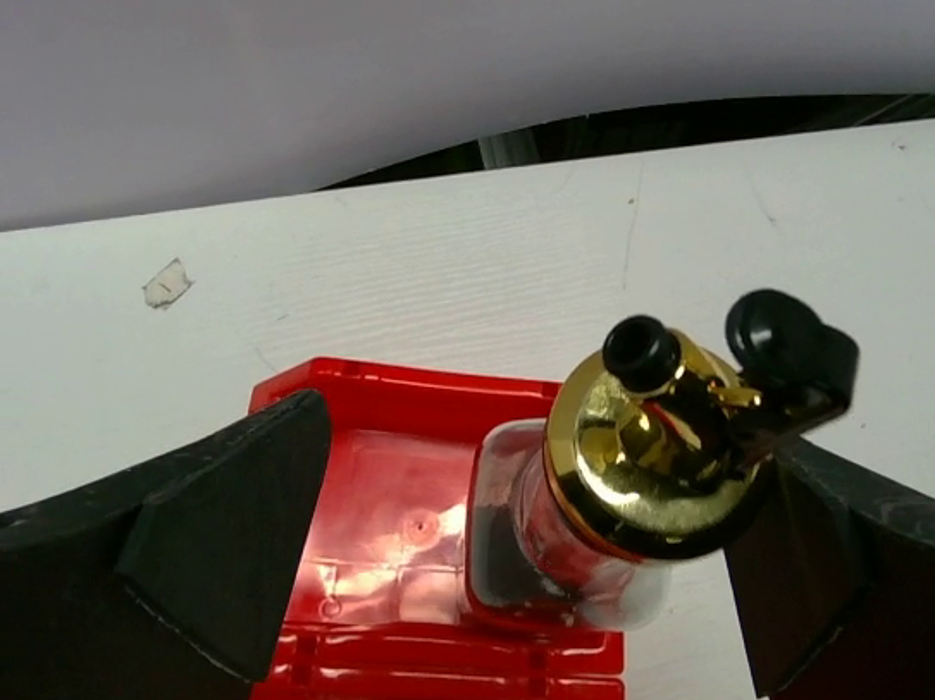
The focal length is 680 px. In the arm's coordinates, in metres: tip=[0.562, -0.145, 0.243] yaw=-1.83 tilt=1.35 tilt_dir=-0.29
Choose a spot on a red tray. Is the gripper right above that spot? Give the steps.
Red tray: pixel (384, 652)
Where the gripper would land: (469, 554)
Error right in the picture ≈ -0.033 m
Error up in the picture ≈ -0.047 m
Picture right, in the arm's axes = (cos(yaw), sin(yaw)) = (cos(-1.83), sin(-1.83)) = (-0.256, -0.967)
Picture up, in the arm's axes = (-sin(yaw), cos(yaw)) = (0.967, -0.256)
Move = error right · picture right + error up · picture up = -0.033 · (-0.256, -0.967) + (-0.047) · (0.967, -0.256) = (-0.037, 0.044) m
New position = tip + move = (0.562, -0.145) + (-0.037, 0.044) = (0.525, -0.101) m
Length of the move = √((-0.037)² + 0.044²) = 0.057 m
Lined up (within 0.02 m)? 0.057 ≥ 0.02, so no
